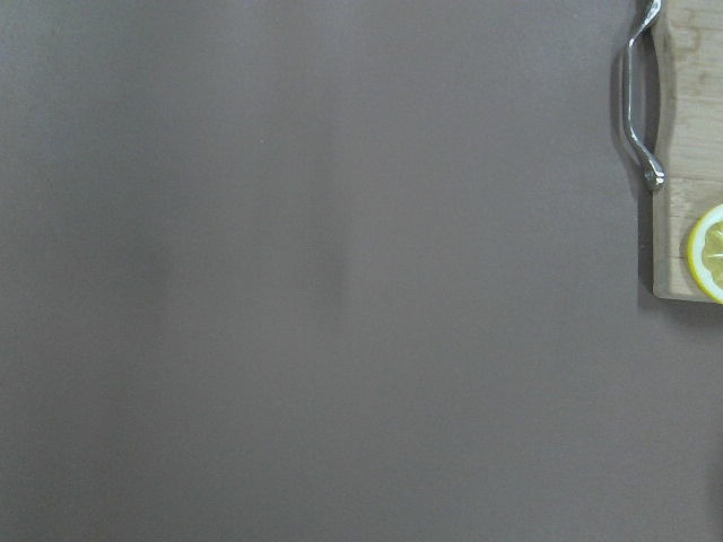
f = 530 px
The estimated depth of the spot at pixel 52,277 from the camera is 28.8 centimetres.
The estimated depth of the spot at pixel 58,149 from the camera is 29.9 centimetres.
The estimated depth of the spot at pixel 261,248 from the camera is 29.3 centimetres.
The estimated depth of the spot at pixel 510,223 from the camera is 29.7 centimetres.
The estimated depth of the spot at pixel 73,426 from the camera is 27.8 centimetres.
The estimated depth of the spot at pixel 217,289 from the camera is 28.9 centimetres.
